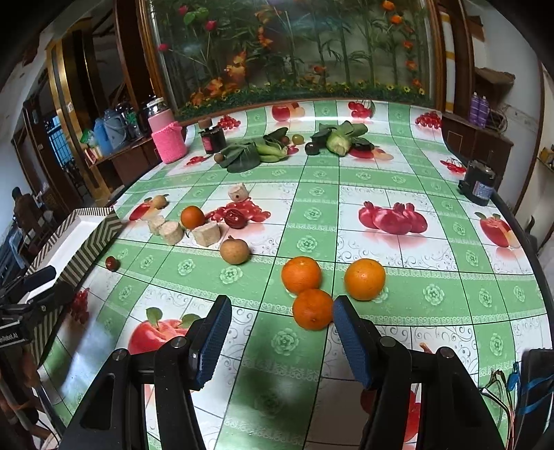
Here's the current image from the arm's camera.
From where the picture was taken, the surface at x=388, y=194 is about 25.9 cm away.
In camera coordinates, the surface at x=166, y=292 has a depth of 19.6 cm.
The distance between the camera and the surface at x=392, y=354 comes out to 6.5 cm.
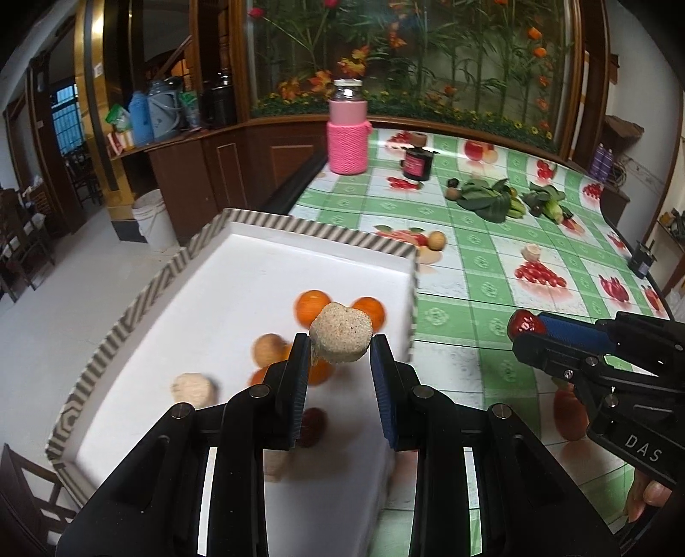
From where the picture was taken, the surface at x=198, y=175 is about 119.6 cm away.
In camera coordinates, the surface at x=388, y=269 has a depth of 27.5 cm.
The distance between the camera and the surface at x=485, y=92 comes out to 95.0 cm.
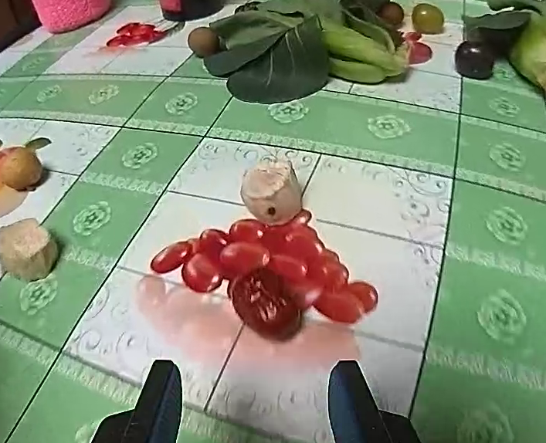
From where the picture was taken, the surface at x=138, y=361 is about 17.0 cm away.
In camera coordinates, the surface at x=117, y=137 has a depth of 27.3 cm.
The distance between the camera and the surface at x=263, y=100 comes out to 28.0 cm.
